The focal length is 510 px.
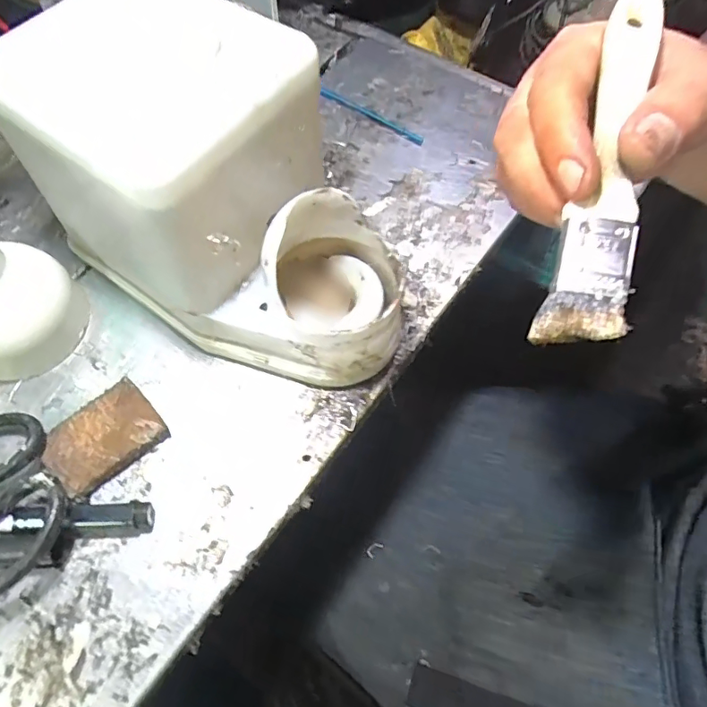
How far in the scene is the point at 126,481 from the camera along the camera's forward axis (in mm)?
312

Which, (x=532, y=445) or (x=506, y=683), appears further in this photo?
(x=532, y=445)

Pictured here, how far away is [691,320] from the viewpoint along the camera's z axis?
125.9cm

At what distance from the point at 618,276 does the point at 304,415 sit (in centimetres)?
21.0

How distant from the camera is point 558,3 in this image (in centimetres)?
49.7

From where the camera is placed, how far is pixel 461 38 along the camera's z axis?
64.2cm

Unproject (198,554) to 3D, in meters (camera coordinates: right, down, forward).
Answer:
(-0.092, 0.118, 0.296)

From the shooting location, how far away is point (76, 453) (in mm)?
306

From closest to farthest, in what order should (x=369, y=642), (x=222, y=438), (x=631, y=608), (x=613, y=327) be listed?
1. (x=613, y=327)
2. (x=222, y=438)
3. (x=631, y=608)
4. (x=369, y=642)

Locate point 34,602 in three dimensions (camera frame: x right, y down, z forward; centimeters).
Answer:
(-18.1, 14.1, 27.8)

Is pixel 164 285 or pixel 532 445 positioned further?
pixel 532 445

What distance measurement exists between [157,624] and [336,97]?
452mm

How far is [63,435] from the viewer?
312 millimetres

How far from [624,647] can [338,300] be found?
31.2cm

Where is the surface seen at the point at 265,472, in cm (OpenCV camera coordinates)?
(-5.7, 7.6, 32.2)

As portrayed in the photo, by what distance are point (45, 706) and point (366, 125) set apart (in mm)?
482

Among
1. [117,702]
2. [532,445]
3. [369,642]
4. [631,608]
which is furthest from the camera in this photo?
[532,445]

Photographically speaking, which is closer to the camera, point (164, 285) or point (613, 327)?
point (613, 327)

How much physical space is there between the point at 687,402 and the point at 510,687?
1.003 ft

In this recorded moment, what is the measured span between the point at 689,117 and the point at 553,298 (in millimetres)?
77

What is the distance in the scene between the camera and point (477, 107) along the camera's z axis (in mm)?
488

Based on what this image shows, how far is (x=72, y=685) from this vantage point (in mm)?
263

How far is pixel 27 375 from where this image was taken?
0.34 m
